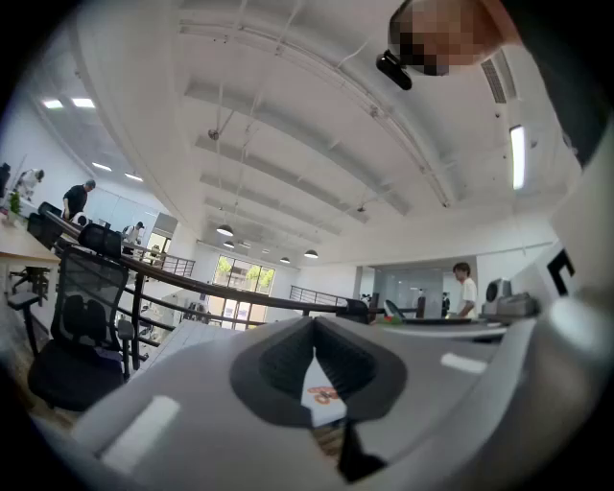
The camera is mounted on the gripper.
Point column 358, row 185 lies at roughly 3.46 metres from the camera.
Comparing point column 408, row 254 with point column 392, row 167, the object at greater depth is point column 408, row 254.
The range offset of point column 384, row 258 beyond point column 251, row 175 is 0.73 metres.
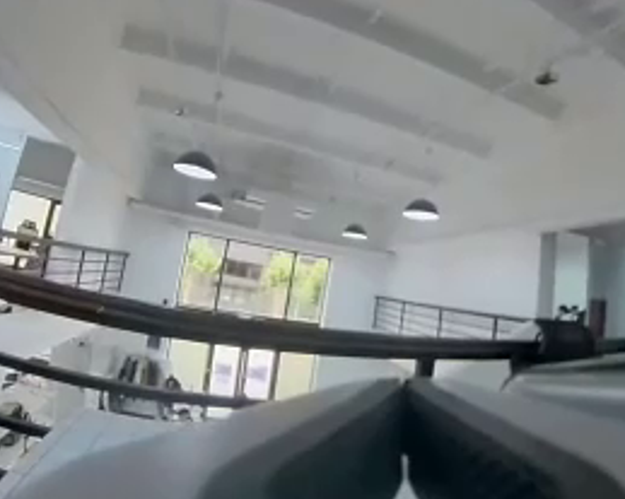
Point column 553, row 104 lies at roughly 3.79 metres from the camera.
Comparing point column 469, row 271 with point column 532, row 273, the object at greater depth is point column 469, row 271.
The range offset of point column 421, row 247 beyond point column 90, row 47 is 2.80 metres.
